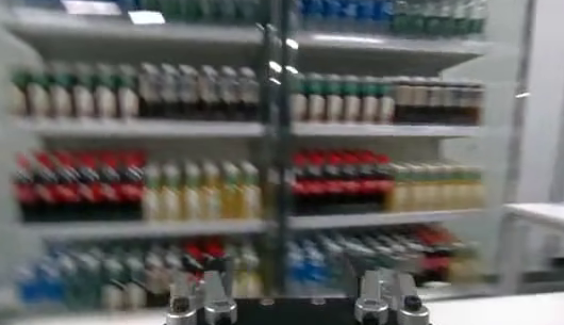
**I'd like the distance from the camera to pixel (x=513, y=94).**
around 1.45 metres

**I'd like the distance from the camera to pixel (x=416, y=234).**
around 1.61 metres

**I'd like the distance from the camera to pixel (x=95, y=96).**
around 1.21 metres

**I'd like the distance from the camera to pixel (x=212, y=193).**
around 1.29 metres

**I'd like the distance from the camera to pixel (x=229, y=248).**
around 1.42 metres

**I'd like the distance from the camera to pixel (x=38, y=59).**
around 1.39 metres

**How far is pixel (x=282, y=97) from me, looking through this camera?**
around 1.21 metres

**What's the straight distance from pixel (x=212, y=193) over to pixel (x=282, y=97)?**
around 0.43 metres

